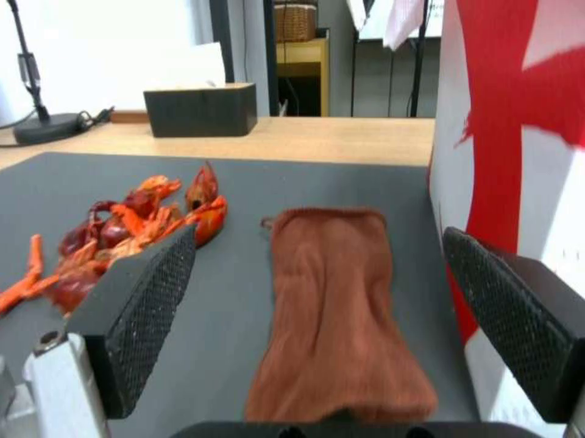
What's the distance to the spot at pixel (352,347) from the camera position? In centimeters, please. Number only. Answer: 17.0
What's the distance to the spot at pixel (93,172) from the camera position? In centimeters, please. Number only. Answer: 53.1
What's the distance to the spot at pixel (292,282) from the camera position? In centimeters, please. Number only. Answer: 23.3
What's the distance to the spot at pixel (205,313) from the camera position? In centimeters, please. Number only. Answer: 25.9
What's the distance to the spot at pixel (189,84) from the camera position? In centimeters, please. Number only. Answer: 64.7
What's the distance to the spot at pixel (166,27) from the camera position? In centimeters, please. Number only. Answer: 80.8
